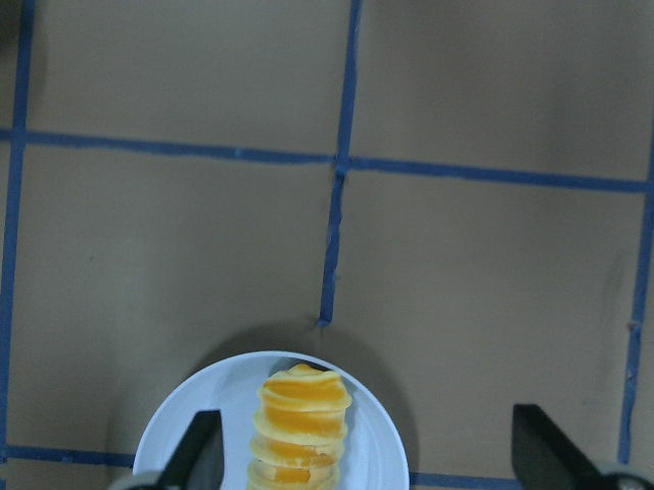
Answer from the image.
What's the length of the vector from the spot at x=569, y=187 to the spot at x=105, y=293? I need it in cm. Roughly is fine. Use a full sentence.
The estimated distance from the spot at x=105, y=293 to the spot at x=569, y=187 is 37cm.
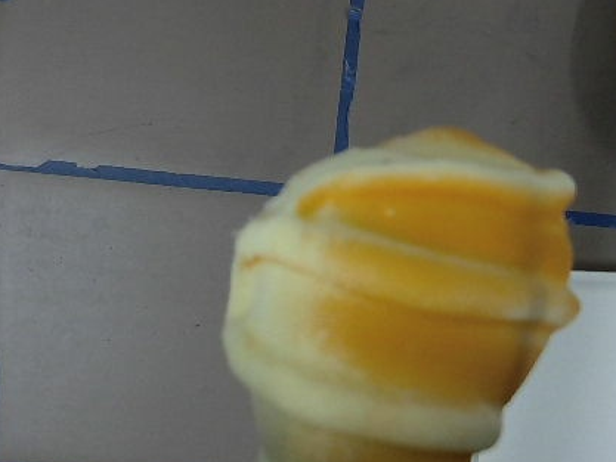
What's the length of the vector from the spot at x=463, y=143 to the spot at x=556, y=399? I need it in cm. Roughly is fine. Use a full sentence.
The estimated distance from the spot at x=556, y=399 to the spot at x=463, y=143 is 48cm.
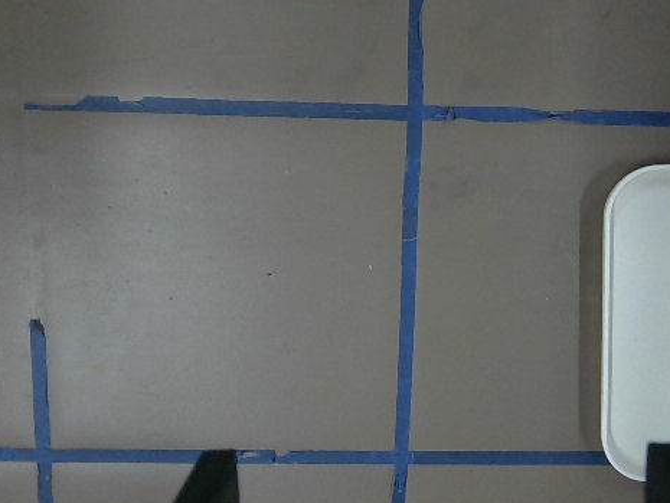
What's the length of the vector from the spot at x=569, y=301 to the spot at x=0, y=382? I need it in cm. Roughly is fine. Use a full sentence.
The estimated distance from the spot at x=0, y=382 to the spot at x=569, y=301 is 39cm.
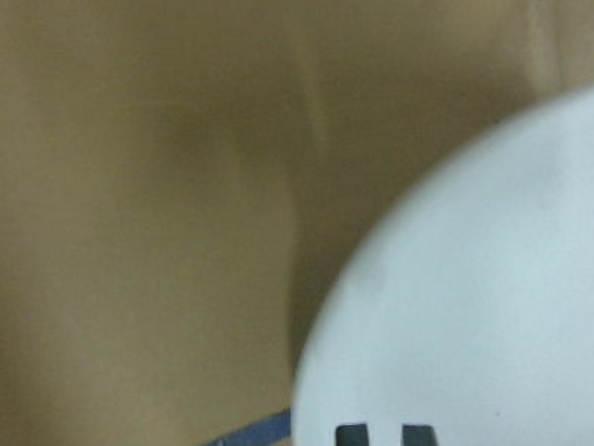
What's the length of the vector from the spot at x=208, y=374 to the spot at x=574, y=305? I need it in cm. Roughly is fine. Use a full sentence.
The estimated distance from the spot at x=574, y=305 to the spot at x=208, y=374 is 13cm.
